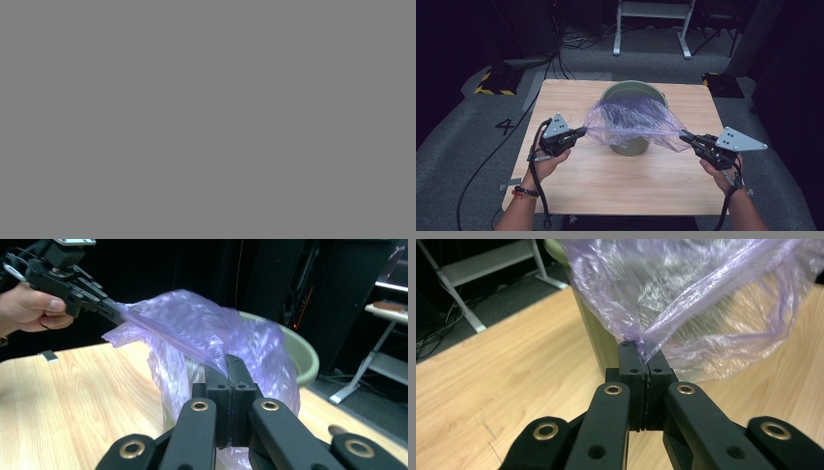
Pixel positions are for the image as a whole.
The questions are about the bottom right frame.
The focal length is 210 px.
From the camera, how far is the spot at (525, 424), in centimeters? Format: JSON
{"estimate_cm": 27.8}
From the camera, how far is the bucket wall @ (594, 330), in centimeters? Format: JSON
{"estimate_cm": 24.1}
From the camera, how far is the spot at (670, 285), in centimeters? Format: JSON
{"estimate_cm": 13.0}
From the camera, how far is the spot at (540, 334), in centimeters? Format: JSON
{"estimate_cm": 41.1}
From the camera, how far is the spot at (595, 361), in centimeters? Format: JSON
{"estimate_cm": 34.8}
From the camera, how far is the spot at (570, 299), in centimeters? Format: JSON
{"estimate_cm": 50.0}
